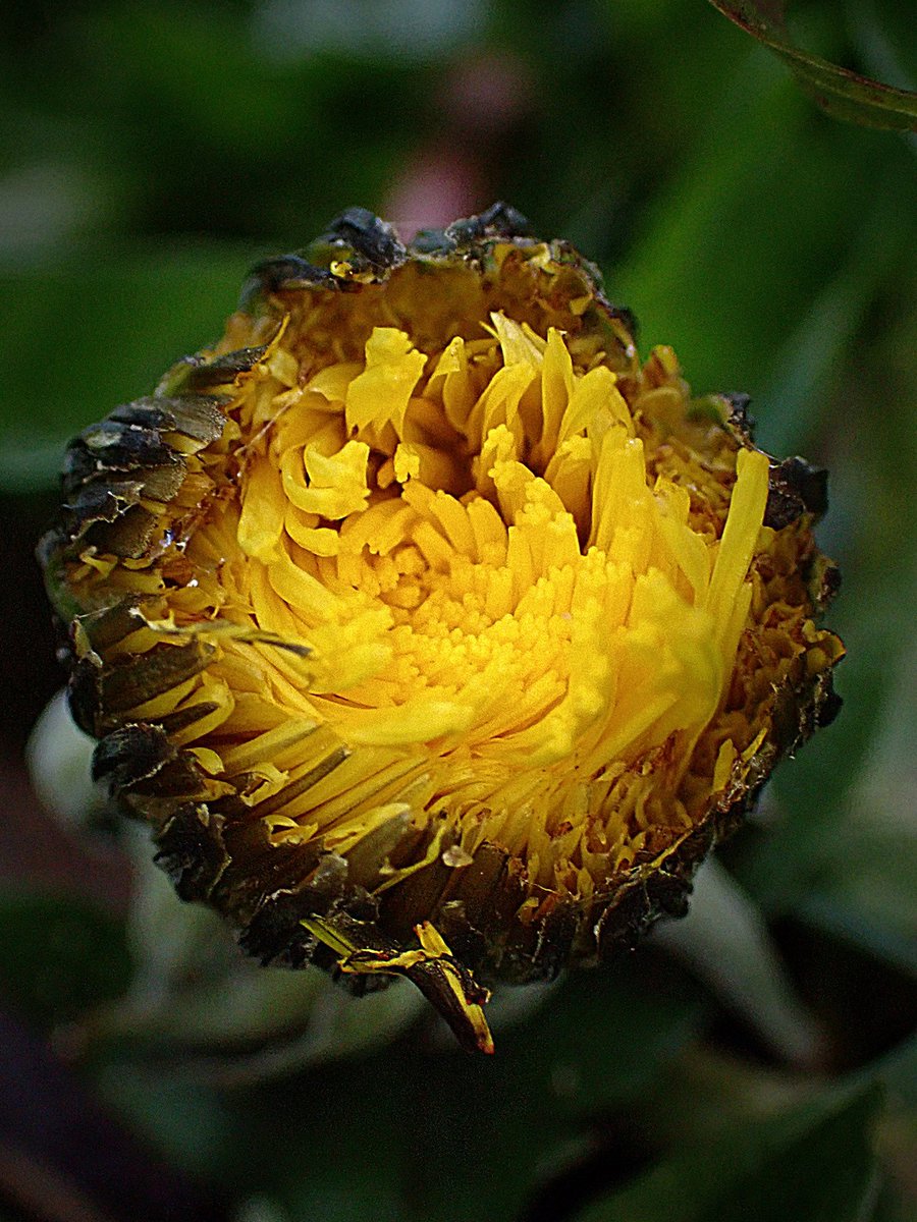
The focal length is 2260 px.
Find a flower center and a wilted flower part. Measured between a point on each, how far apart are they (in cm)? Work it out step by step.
Flower center: pixel (473, 601), depth ≈ 8.3 cm
Wilted flower part: pixel (434, 615), depth ≈ 8.3 cm
Gap across the image ≈ 0.2 cm
Depth gap = 8.3 - 8.3 = 0.0 cm
Straight-line distance = √(gap across the image² + depth gap²) = √(0.2² + 0.0²) = 0.2 cm
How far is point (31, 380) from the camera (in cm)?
11.9
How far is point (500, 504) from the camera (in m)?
0.084
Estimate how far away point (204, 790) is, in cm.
7.7
